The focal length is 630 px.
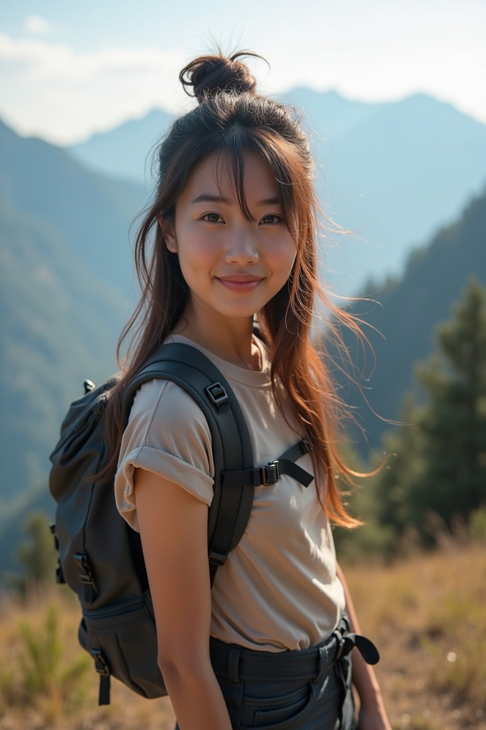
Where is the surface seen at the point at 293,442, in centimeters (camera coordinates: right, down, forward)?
(11, 17, 140)

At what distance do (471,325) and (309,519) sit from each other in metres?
15.5

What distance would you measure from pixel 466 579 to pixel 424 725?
1.75 m

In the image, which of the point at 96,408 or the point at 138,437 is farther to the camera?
the point at 96,408

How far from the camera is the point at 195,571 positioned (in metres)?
1.05

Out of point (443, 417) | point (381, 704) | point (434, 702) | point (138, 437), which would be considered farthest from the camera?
point (443, 417)

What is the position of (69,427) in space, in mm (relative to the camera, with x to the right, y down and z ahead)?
(-378, 136, 1367)

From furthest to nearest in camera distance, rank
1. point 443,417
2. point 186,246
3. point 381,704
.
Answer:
point 443,417 > point 381,704 > point 186,246

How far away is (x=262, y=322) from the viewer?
1.64 meters

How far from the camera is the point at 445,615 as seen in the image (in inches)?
135

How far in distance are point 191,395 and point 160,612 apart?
0.37 meters

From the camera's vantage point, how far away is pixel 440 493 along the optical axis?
54.0 feet

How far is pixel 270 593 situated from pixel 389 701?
84.8 inches

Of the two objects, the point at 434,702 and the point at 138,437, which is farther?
the point at 434,702

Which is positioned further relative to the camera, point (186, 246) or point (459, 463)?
point (459, 463)

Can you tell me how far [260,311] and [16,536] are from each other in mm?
74677

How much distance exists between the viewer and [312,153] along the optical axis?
1434mm

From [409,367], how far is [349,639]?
6167cm

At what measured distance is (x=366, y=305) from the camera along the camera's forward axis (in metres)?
48.5

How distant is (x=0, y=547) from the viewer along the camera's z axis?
225ft

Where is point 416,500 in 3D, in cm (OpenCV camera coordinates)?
(471, 367, 1703)

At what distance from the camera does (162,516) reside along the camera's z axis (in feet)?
3.37

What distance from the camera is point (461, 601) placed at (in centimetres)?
355
